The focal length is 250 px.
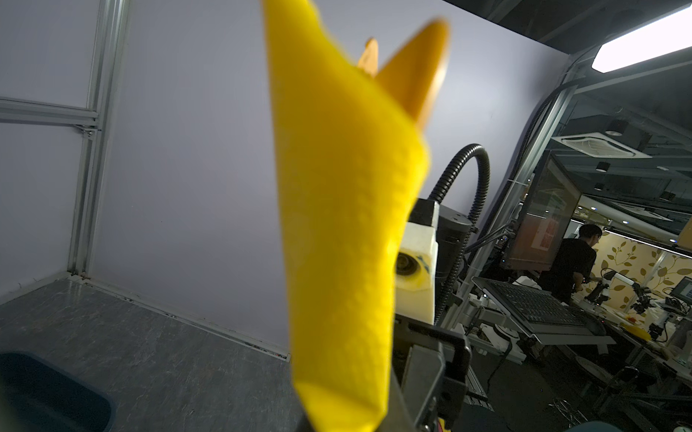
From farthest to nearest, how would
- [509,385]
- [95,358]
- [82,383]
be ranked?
1. [95,358]
2. [82,383]
3. [509,385]

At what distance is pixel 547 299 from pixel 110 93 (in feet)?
4.135

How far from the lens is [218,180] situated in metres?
0.653

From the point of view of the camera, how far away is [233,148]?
63.5 centimetres

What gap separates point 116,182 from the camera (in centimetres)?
66.7

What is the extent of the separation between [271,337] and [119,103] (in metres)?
0.701

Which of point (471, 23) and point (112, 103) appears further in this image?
point (112, 103)

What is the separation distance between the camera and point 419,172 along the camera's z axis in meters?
0.059

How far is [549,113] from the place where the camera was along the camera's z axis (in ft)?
1.881

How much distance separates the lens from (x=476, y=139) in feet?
2.016

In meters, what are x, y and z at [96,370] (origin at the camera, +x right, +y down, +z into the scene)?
(-0.492, 0.285, 0.502)

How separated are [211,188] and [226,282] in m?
0.251

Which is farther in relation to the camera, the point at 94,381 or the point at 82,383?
the point at 94,381

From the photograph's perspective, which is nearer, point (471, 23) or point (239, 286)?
point (471, 23)

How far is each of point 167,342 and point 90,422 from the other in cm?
19.5

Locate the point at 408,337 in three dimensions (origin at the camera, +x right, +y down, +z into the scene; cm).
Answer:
(4.2, 7.5, 16.6)

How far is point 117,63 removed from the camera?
0.593 meters

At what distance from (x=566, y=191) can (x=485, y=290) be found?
0.965 ft

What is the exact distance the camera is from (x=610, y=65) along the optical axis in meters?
0.452

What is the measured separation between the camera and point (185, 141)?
2.087ft

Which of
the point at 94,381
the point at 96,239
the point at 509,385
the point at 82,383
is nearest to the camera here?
the point at 509,385

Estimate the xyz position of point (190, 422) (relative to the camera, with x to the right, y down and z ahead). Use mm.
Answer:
(-52, 64, 85)

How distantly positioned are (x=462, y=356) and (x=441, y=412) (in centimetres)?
4.2
